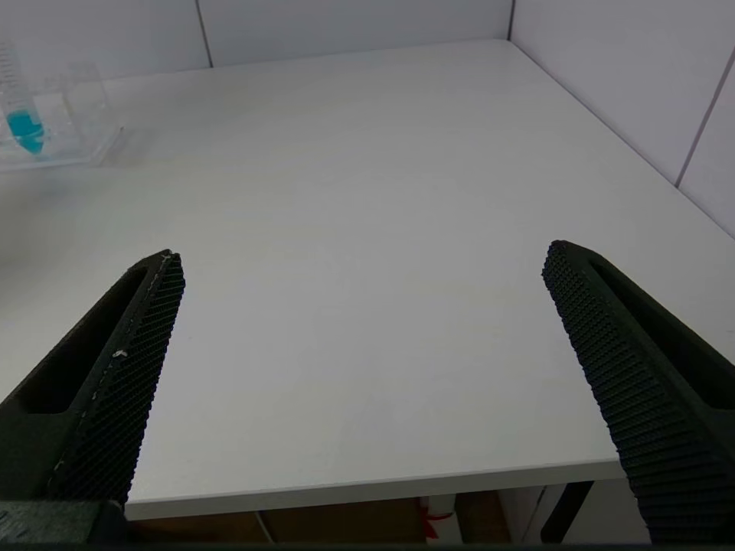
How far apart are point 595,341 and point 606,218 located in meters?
0.33

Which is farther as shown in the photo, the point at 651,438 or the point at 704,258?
the point at 704,258

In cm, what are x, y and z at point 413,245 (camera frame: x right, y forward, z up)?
(3.4, 38.3, 2.3)

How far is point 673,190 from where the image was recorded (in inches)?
16.76

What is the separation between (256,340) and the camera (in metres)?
0.32

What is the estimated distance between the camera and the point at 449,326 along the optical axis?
323 mm

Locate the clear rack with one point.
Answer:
[84,145]

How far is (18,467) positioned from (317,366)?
23.9cm

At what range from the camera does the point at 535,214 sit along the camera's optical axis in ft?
1.34

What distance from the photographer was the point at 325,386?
11.43 inches

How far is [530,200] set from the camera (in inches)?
16.75

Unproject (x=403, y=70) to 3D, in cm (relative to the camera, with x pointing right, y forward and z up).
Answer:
(4.5, 66.1, 26.9)

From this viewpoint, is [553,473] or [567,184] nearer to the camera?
[553,473]

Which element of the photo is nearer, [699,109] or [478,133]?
[699,109]

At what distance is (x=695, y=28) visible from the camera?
38.8 cm

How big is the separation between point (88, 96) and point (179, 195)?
19.8 centimetres

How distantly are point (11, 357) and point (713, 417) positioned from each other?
0.36m

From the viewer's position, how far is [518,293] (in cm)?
34.5
